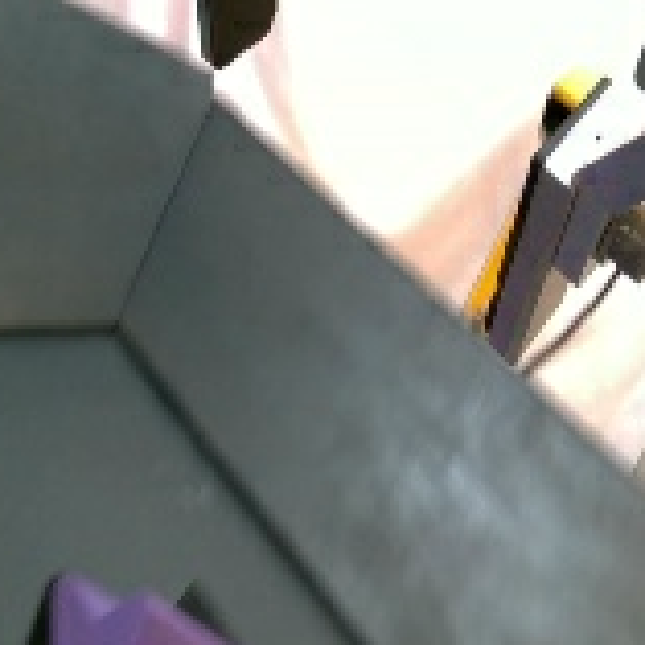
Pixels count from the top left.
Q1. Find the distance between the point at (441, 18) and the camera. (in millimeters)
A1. Around 631 millimeters.

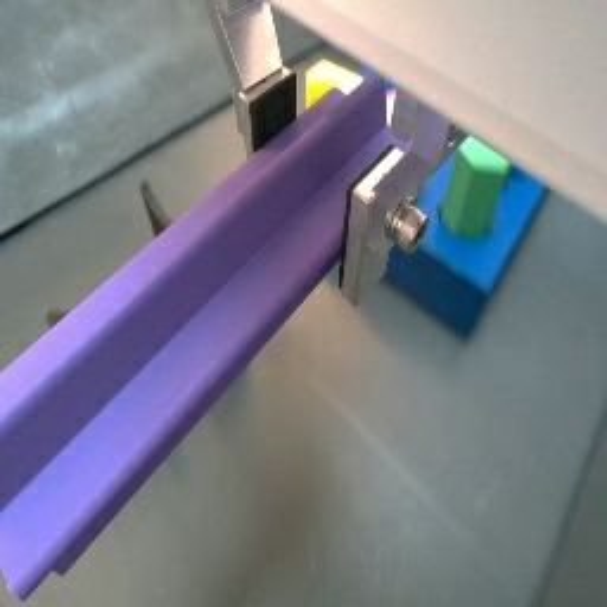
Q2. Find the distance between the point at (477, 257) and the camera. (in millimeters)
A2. Around 291 millimeters.

